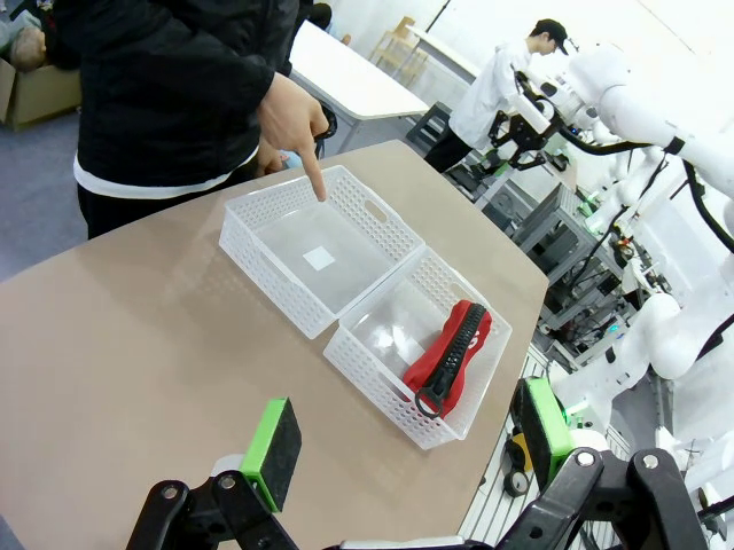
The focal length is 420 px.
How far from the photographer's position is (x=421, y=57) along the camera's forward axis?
11.494 feet

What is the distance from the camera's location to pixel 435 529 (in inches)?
17.93

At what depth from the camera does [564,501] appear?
0.071 meters

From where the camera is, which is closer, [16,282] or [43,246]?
[16,282]

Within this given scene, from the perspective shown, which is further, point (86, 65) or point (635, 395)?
point (635, 395)

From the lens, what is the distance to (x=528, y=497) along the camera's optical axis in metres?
0.742

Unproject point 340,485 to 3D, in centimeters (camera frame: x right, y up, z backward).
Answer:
(-3.1, -23.4, -43.8)

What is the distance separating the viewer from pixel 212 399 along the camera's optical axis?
1.398 ft

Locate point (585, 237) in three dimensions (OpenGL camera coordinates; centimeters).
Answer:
(117.8, 23.7, -203.4)

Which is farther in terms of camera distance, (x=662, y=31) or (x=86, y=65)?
(x=662, y=31)

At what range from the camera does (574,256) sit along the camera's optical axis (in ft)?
7.381

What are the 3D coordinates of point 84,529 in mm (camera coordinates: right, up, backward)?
(-257, -226, -265)

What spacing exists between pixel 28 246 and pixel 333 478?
154.7 centimetres

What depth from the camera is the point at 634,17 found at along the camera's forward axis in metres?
2.407

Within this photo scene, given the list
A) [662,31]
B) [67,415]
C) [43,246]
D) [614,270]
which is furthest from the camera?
[662,31]

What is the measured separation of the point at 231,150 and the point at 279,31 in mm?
224

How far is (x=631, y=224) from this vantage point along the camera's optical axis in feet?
7.584

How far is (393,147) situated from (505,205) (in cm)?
225.8

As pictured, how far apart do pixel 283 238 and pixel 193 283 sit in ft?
0.589

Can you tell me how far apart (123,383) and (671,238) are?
2886 millimetres

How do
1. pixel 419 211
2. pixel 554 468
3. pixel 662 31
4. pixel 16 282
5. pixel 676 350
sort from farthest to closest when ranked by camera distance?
1. pixel 662 31
2. pixel 419 211
3. pixel 676 350
4. pixel 16 282
5. pixel 554 468

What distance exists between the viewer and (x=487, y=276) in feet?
2.989

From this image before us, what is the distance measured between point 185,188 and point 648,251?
2678mm
